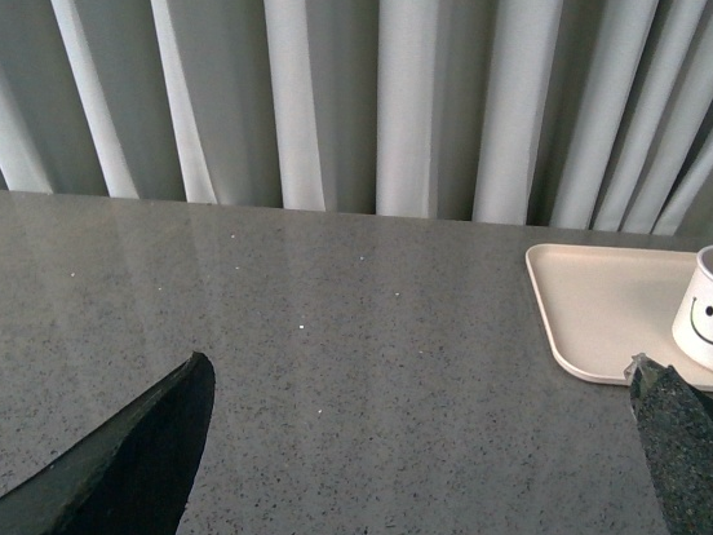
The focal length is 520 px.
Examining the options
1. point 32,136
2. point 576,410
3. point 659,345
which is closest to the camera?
point 576,410

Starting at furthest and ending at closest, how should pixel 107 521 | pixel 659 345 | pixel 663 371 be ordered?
1. pixel 659 345
2. pixel 663 371
3. pixel 107 521

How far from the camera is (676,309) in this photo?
0.510 meters

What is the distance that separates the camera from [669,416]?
0.084 metres

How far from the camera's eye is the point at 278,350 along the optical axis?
463 mm

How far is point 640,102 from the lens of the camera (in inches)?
22.20

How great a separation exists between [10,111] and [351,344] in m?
0.573

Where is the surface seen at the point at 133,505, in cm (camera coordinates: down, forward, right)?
(3.4, 7.4, -3.2)

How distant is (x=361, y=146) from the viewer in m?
0.683

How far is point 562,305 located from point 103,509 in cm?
51.5

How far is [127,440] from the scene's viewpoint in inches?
2.91

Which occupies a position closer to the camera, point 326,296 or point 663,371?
point 663,371

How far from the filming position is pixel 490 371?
438 millimetres

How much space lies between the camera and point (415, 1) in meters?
0.532

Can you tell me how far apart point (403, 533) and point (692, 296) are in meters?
0.320

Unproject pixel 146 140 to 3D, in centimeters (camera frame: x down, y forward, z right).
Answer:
(-17.4, 70.6, -28.5)

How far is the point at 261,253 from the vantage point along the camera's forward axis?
0.613 meters

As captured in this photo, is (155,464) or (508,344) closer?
(155,464)

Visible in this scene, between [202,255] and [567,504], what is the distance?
0.457 metres

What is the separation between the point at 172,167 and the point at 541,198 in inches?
20.28

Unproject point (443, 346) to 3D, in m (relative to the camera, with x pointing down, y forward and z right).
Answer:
(0.072, 0.467, 0.079)

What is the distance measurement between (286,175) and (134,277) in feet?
0.771

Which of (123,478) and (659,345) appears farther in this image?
(659,345)
